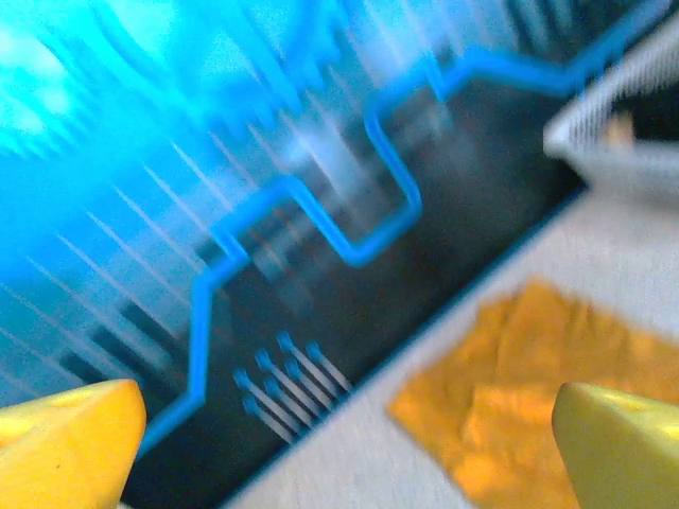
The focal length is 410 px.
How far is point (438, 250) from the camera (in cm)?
57.7
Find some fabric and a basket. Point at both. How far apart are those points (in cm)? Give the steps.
Fabric: pixel (477, 408), depth ≈ 42.3 cm
Basket: pixel (640, 170), depth ≈ 46.8 cm
Difference in the image plane ≈ 32.6 cm
Depth difference = 46.8 - 42.3 = 4.5 cm
Straight-line distance = sqrt(difference in the image plane^2 + depth difference^2) = sqrt(32.6^2 + 4.5^2) = 32.9 cm
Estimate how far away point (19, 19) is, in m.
0.36
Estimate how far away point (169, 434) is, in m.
0.53
